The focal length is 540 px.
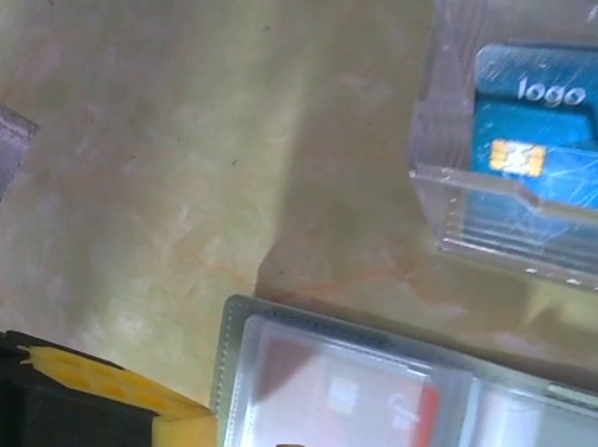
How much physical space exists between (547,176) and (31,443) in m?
0.132

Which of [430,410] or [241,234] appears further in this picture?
[241,234]

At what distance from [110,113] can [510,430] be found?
189 millimetres

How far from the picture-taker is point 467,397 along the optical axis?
0.485 ft

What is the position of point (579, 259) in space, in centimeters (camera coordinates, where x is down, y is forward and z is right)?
(0.9, 13.7, 6.7)

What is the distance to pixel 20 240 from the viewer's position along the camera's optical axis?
10.02 inches

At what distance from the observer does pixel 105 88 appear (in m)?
0.230

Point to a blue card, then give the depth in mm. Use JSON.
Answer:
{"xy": [591, 135], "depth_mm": 114}

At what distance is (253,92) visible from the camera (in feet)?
0.638

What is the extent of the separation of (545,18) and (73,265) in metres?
0.204

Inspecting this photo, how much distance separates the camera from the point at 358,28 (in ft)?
0.580

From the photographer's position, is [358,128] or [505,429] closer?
[505,429]

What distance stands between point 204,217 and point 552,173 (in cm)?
12.0

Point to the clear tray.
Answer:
(453,190)

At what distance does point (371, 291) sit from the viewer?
171 millimetres

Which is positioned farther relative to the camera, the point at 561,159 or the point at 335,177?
the point at 335,177

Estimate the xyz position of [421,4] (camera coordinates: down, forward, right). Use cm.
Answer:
(-6.4, 16.8, 3.6)

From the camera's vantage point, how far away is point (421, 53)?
0.167m

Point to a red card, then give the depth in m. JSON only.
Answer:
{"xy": [354, 407], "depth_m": 0.158}

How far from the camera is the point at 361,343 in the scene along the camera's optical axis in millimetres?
161
